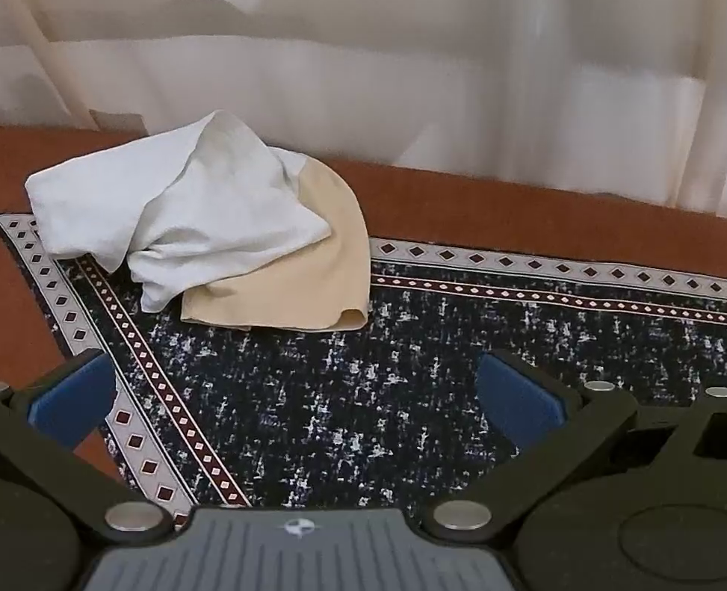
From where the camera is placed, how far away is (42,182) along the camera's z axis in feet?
1.23

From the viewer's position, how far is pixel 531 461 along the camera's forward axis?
0.239 feet

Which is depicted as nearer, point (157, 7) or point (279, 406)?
point (279, 406)

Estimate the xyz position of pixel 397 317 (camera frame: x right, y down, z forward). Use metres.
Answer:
(0.024, 0.015, 0.383)

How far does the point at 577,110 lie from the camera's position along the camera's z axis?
0.42 m

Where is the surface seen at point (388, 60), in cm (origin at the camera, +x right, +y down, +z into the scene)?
(2.3, -18.6, 41.9)

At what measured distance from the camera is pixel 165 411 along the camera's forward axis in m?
0.34

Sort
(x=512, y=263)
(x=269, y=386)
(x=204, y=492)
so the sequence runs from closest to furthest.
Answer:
1. (x=204, y=492)
2. (x=269, y=386)
3. (x=512, y=263)

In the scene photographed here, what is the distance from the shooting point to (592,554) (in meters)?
0.05

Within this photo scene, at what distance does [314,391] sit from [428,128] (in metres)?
0.25

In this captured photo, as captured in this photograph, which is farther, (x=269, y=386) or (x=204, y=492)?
(x=269, y=386)

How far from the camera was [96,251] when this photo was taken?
0.36 m

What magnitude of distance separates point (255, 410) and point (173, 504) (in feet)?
0.26

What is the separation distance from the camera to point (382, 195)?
47.1cm

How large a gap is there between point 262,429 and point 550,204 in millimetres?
300

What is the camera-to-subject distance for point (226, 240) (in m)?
0.37

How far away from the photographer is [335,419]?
33.6 cm

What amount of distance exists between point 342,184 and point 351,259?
0.256 feet

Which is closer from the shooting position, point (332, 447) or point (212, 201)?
point (332, 447)

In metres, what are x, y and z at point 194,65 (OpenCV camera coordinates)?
(-0.153, -0.209, 0.466)

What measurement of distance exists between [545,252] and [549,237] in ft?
0.06

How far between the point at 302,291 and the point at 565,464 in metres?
0.32

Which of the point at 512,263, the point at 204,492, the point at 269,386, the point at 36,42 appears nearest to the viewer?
the point at 204,492
